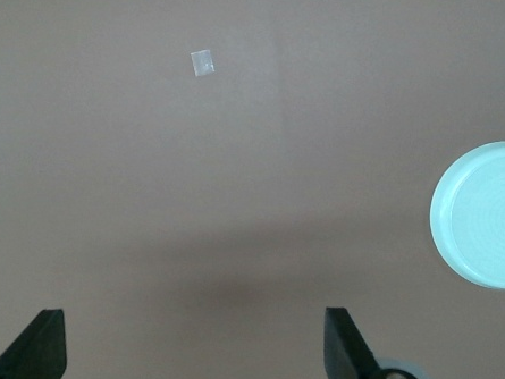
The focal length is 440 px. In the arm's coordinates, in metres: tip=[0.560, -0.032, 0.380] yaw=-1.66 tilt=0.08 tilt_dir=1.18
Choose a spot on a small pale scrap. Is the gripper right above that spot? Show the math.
Small pale scrap: pixel (204, 62)
Spot straight below the gripper: (238, 182)
Error right in the picture ≈ -0.039 m
Error up in the picture ≈ 0.147 m
Picture right, in the arm's axes = (cos(yaw), sin(yaw)) = (cos(-1.66), sin(-1.66)) = (-0.089, -0.996)
Picture up, in the arm's axes = (-sin(yaw), cos(yaw)) = (0.996, -0.089)
Move = error right × picture right + error up × picture up = -0.039 × (-0.089, -0.996) + 0.147 × (0.996, -0.089) = (0.150, 0.026) m
Goal = tip + move = (0.560, -0.032) + (0.150, 0.026) = (0.710, -0.006) m
Distance to move = √(0.150² + 0.026²) = 0.152 m
Lined up (within 0.02 m)? 0.152 ≥ 0.02, so no
